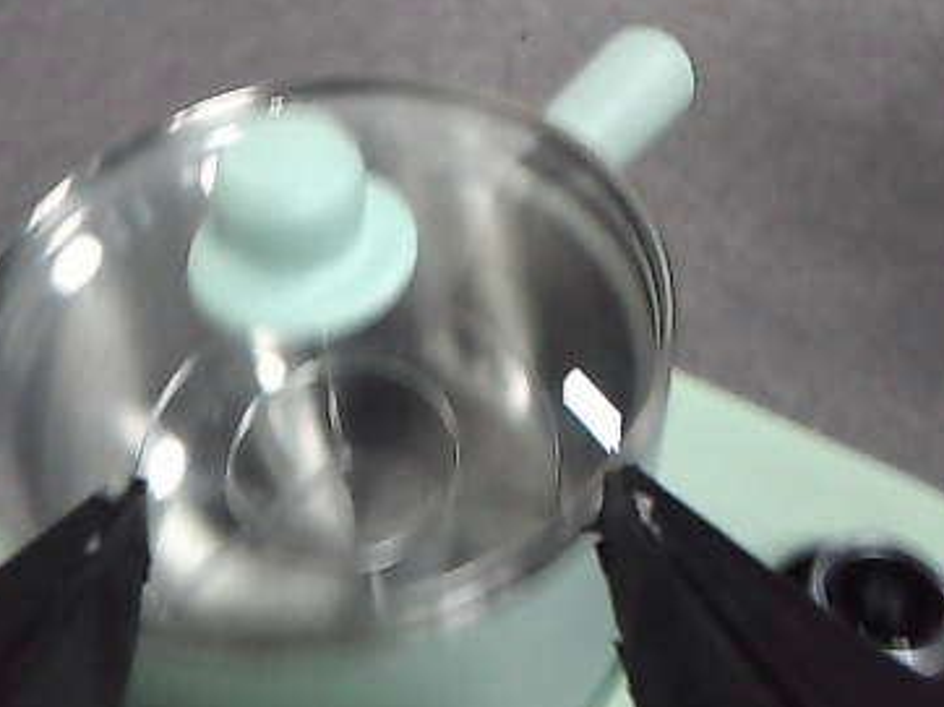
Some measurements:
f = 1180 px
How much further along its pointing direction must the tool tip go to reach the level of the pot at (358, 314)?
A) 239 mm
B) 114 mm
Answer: B) 114 mm
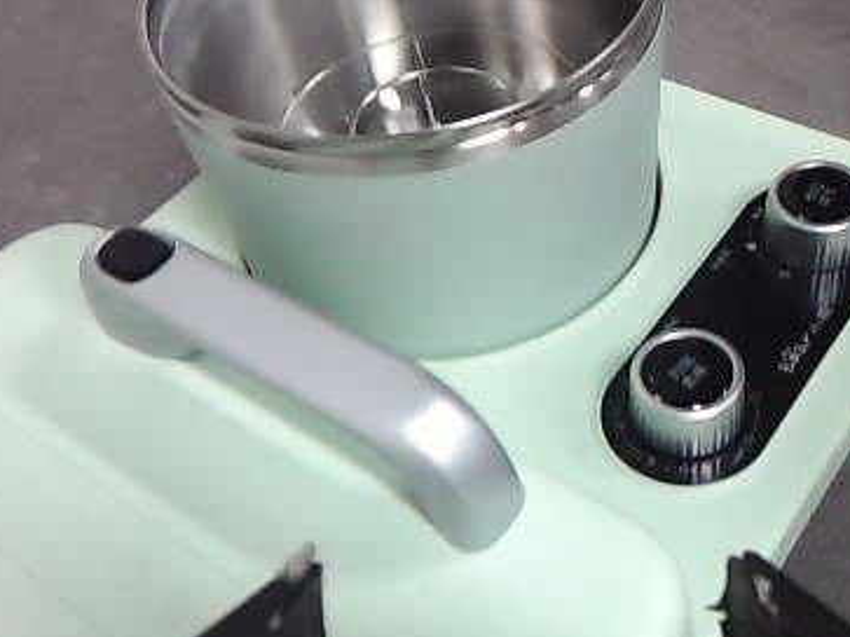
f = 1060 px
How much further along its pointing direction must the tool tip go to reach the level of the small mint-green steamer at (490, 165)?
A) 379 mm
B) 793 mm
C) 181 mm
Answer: C) 181 mm
